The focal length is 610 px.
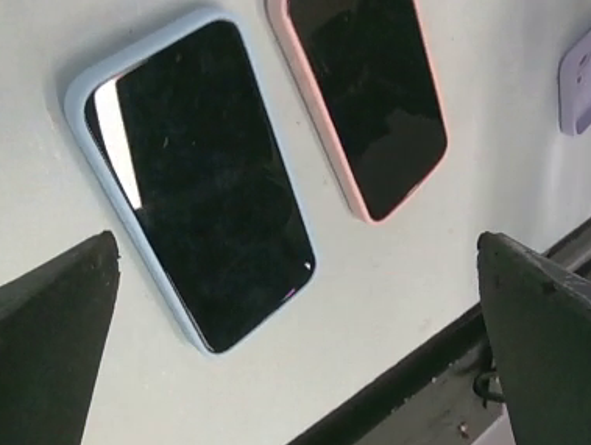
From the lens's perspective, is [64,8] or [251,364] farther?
[251,364]

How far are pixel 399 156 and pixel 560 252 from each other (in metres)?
0.308

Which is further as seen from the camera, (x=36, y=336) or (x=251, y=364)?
(x=251, y=364)

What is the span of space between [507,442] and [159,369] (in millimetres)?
476

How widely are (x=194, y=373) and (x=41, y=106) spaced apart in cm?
15.1

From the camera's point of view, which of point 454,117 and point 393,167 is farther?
point 454,117

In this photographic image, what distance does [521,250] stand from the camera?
12.8cm

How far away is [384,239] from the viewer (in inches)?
14.31

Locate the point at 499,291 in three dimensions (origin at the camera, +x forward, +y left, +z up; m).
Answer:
(0.133, -0.044, -0.015)

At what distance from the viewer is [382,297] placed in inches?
15.16

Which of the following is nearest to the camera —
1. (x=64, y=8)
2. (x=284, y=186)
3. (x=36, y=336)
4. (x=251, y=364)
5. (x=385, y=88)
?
(x=36, y=336)

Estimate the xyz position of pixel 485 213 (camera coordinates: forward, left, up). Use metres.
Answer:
(0.436, -0.136, 0.007)

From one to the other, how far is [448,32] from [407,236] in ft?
0.410

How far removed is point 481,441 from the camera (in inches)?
22.80

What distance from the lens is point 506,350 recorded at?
5.14 inches

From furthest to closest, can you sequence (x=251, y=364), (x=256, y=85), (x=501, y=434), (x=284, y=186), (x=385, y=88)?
(x=501, y=434) > (x=251, y=364) > (x=385, y=88) > (x=284, y=186) > (x=256, y=85)

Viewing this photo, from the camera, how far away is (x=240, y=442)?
344 mm

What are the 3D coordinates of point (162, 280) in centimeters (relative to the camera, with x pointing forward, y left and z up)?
(25.6, 5.5, -2.4)

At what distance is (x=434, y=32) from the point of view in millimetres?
325

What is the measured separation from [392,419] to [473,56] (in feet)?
0.851

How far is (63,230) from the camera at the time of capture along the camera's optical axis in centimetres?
22.6

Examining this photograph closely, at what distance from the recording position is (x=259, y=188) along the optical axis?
10.54 inches

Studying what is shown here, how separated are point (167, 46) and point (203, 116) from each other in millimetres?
32
